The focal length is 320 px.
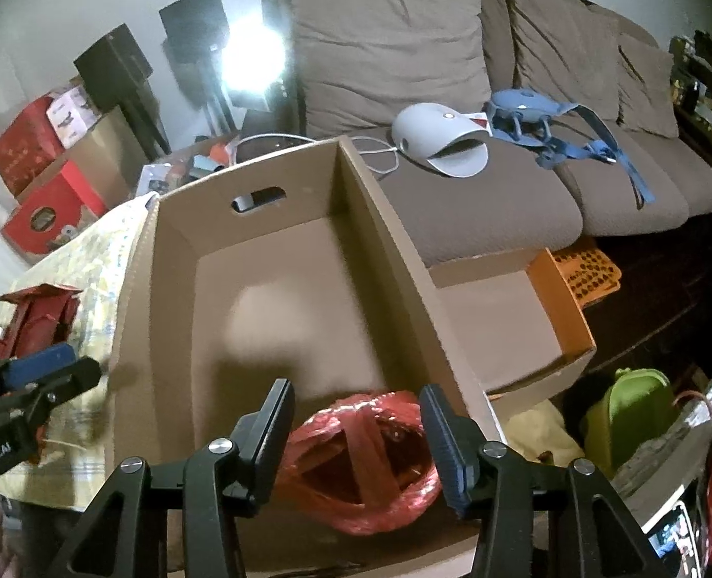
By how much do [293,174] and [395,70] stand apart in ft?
1.929

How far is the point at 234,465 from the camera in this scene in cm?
7.0

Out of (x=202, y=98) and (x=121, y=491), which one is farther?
(x=202, y=98)

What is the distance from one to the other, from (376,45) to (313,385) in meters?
0.829

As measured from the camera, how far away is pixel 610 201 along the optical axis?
1.788 ft

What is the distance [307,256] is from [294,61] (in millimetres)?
635

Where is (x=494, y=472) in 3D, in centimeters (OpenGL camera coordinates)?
(3.6, -4.6, -6.5)

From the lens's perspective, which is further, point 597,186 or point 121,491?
point 597,186

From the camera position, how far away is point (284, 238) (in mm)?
374

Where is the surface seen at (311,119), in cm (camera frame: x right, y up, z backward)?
(-11.1, 43.5, -72.0)

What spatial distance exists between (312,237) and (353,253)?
0.210 feet

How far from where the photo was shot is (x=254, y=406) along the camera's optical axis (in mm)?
248

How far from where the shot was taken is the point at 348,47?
63.9 centimetres

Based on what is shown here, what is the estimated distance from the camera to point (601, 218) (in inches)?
21.98

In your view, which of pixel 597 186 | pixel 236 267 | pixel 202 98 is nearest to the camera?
pixel 236 267

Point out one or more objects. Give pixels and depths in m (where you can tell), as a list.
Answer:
- smaller open box (519,324): 0.595 m
- red plastic twine roll (365,470): 0.121 m
- large open cardboard box (391,252)
- brown sofa (441,60): 0.689 m

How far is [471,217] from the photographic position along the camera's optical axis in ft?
1.760

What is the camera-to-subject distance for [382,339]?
0.263 m
